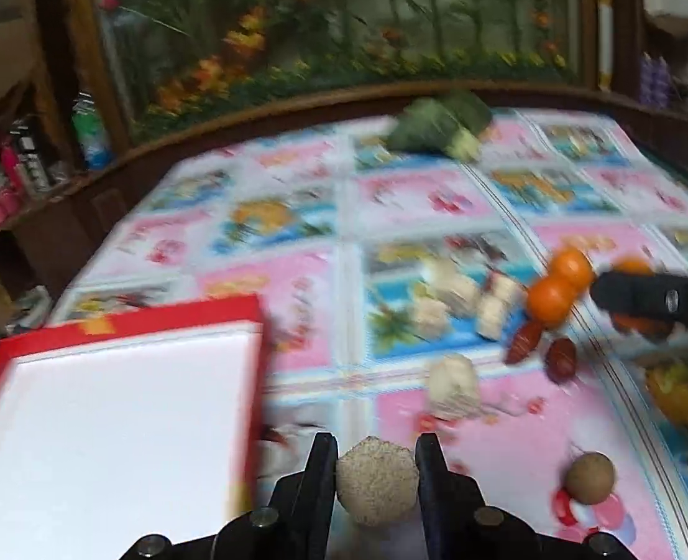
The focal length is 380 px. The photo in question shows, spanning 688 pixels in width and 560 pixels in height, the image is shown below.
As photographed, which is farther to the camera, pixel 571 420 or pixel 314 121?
pixel 314 121

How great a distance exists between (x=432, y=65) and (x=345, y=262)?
116.2cm

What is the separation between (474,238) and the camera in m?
0.285

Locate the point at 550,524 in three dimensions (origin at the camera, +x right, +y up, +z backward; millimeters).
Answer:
(81, -93, -112)

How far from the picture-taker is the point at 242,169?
521 millimetres

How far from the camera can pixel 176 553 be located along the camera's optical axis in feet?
0.202

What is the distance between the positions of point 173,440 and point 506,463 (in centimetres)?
16.2

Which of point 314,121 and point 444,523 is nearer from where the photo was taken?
point 444,523

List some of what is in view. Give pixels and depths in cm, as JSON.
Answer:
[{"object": "beige sesame ball", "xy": [376, 487], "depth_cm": 9.6}]

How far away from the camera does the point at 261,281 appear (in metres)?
0.284

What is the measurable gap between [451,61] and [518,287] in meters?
1.234

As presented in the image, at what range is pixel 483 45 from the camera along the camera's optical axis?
3.665 ft

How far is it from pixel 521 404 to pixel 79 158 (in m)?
1.588

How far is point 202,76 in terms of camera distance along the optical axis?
1116 millimetres

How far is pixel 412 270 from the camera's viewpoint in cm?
26.4

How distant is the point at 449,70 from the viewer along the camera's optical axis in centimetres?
114.3

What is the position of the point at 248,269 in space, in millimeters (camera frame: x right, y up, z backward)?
(-76, 10, -301)
